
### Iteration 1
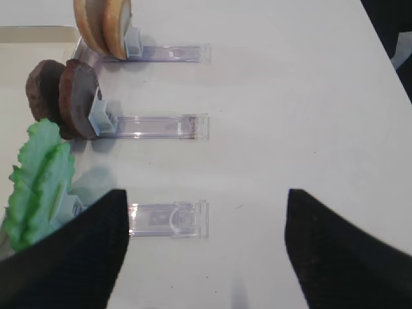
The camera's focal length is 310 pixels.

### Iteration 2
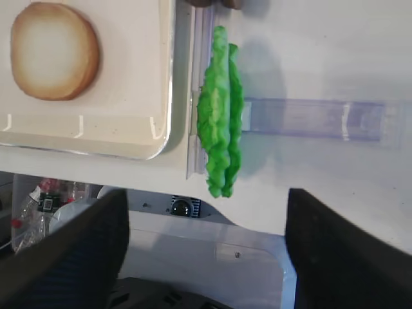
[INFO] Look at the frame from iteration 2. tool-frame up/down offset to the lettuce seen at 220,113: Up: 20 mm.
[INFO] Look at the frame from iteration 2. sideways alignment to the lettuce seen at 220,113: Right: 8 mm.
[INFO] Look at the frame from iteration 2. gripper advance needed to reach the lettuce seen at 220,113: 65 mm.
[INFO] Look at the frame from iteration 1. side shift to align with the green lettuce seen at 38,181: Left: 132 mm.
